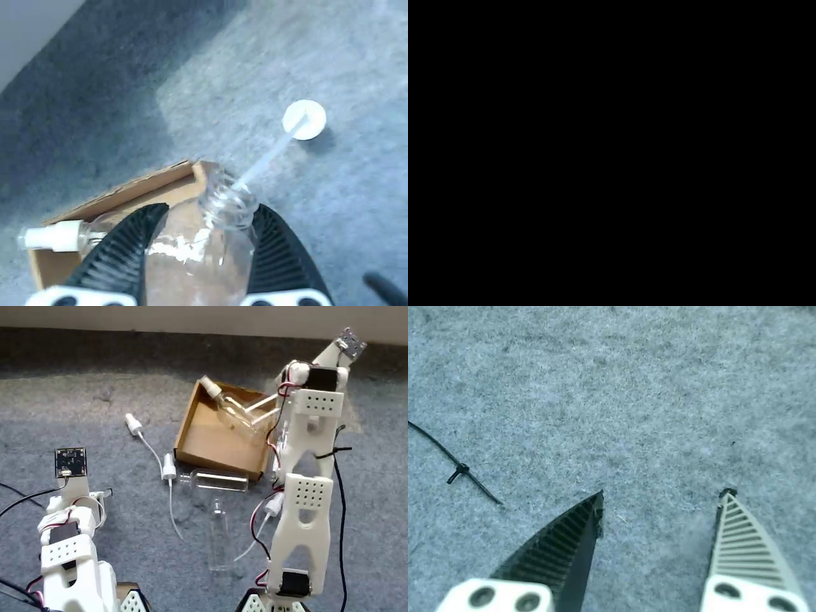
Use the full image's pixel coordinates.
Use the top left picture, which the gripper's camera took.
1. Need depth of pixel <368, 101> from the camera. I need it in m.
approx. 0.19 m
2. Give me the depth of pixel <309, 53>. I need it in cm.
approx. 20 cm
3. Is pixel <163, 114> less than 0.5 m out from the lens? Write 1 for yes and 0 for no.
1
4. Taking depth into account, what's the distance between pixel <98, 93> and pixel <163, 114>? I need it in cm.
approx. 7 cm
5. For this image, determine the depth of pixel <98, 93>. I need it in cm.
approx. 25 cm
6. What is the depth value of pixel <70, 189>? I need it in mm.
approx. 260 mm
